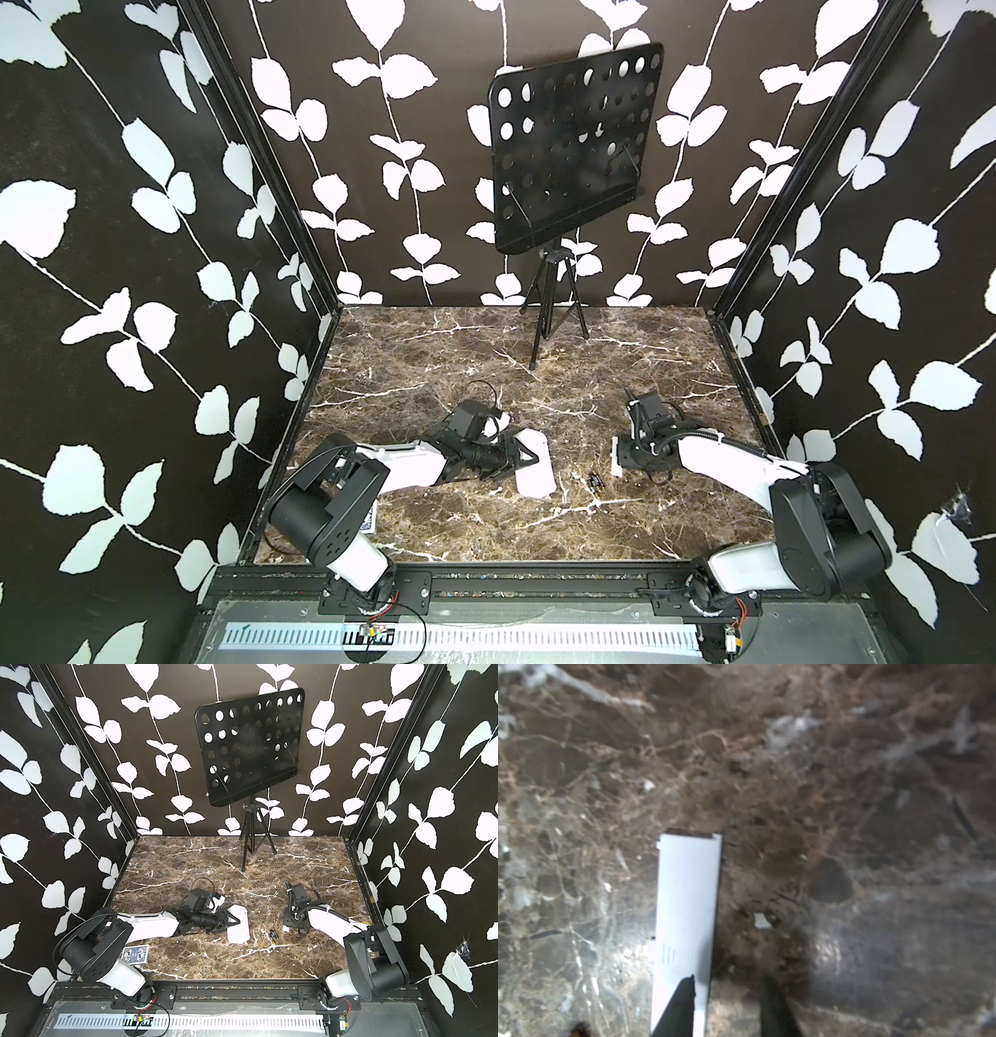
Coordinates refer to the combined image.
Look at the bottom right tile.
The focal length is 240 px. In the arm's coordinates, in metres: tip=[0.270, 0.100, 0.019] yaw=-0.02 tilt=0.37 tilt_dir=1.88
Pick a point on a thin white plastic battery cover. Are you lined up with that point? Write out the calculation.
Thin white plastic battery cover: at (686, 897)
Going straight down, the gripper lands at: (727, 974)
Gap right in the image ≈ -0.017 m
Gap up in the image ≈ 0.032 m
Image right, in the arm's axes = (cos(yaw), sin(yaw)) = (cos(-0.02), sin(-0.02)) = (1.000, -0.020)
Image up, in the arm's axes = (-sin(yaw), cos(yaw)) = (0.020, 1.000)
Move = gap right * image right + gap up * image up = -0.017 * (1.000, -0.020) + 0.032 * (0.020, 1.000) = (-0.016, 0.032) m
Target = tip + move = (0.270, 0.100) + (-0.016, 0.032) = (0.254, 0.132) m
Distance to move = sqrt((-0.016)^2 + 0.032^2) = 0.036 m
Lined up (within 0.02 m)? 0.036 >= 0.02, so no
